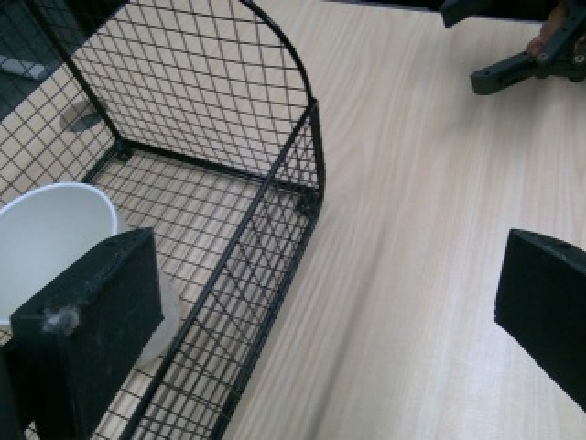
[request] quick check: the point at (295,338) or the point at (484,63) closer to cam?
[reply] The point at (295,338)
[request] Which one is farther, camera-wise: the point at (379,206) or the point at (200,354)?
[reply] The point at (379,206)
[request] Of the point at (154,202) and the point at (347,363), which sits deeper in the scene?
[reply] The point at (154,202)
